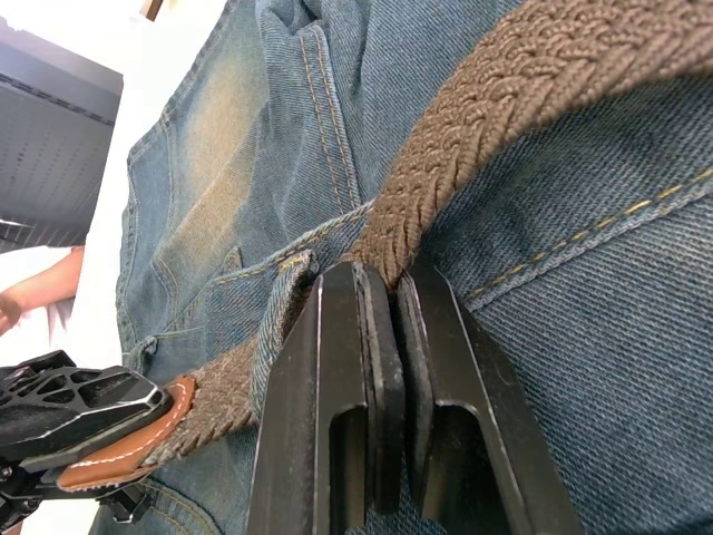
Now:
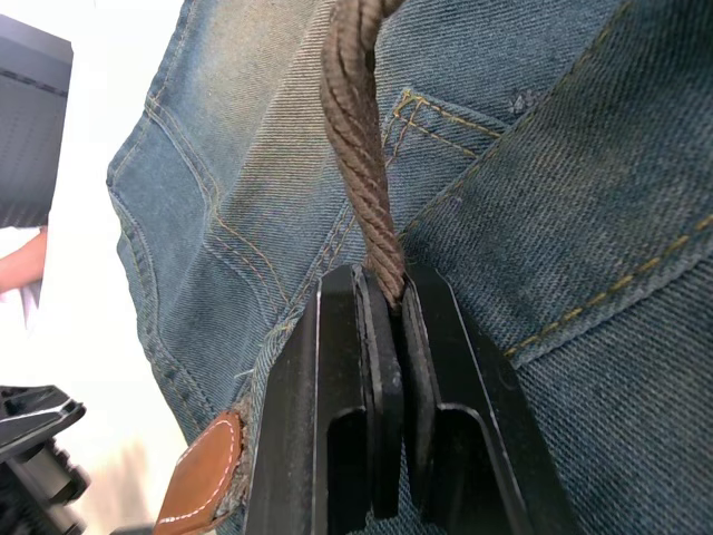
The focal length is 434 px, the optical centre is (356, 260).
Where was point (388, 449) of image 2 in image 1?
on the gripper
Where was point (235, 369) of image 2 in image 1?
hidden
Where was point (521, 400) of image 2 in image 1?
on the gripper
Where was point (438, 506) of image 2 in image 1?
on the gripper
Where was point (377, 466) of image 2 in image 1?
on the gripper
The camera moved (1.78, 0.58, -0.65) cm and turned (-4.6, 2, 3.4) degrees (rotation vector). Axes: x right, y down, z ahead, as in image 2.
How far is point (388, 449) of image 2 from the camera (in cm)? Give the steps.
Match in image 1: it moves with the camera, so can't triangulate
Depth ≈ 6.1 cm
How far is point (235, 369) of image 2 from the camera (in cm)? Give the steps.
Match in image 1: hidden, so can't triangulate
Depth ≈ 14.6 cm
